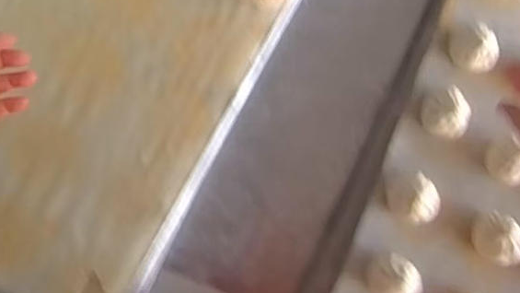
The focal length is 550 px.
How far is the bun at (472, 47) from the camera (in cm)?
66.3
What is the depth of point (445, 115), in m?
0.62
